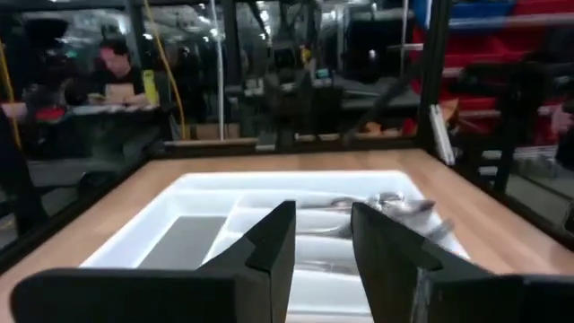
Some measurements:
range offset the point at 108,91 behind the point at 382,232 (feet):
8.7
